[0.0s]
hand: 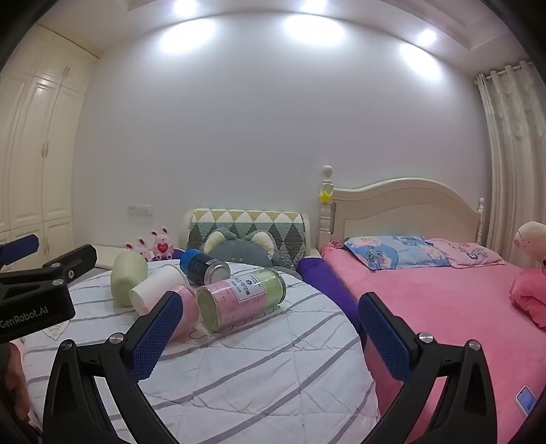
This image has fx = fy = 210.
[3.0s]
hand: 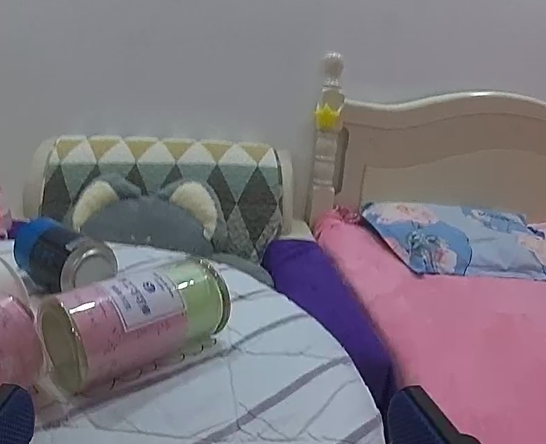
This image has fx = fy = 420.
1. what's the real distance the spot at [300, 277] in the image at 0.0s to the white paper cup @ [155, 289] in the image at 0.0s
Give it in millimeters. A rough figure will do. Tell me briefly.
Roughly 703 mm.
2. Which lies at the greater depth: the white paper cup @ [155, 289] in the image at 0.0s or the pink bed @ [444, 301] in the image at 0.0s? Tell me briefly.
It's the pink bed.
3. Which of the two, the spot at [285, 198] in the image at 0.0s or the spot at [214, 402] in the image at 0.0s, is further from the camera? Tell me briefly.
Looks like the spot at [285, 198] in the image at 0.0s.
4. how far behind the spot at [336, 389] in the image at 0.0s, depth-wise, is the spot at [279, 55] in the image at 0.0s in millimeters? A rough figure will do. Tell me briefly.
About 914 mm.
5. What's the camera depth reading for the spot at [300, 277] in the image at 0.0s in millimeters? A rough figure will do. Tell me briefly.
899 mm.
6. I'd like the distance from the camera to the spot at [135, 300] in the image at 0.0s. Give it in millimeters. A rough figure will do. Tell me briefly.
It's 259 mm away.
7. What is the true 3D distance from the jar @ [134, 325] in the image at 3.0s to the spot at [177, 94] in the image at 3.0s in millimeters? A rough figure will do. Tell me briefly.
Approximately 1079 mm.
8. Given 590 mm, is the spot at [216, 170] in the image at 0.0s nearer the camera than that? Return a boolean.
false
